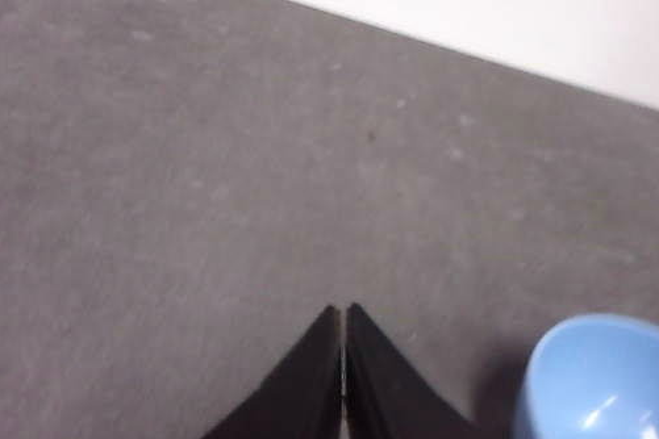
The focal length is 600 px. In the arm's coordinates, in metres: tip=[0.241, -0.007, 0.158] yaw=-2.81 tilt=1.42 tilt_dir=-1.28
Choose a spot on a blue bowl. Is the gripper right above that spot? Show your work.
Blue bowl: at (637, 410)
Spot straight below the gripper: below the image
Gap right in the image ≈ 0.178 m
Gap up in the image ≈ 0.108 m
Image right, in the arm's axes = (cos(yaw), sin(yaw)) = (cos(-2.81), sin(-2.81)) = (-0.946, -0.326)
Image up, in the arm's axes = (-sin(yaw), cos(yaw)) = (0.326, -0.946)
Move = gap right * image right + gap up * image up = 0.178 * (-0.946, -0.326) + 0.108 * (0.326, -0.946) = (-0.133, -0.160) m
Target = tip + move = (0.241, -0.007) + (-0.133, -0.160) = (0.108, -0.167) m
Length of the move = sqrt((-0.133)^2 + (-0.160)^2) = 0.208 m
Lined up (within 0.02 m)? 0.208 >= 0.02, so no
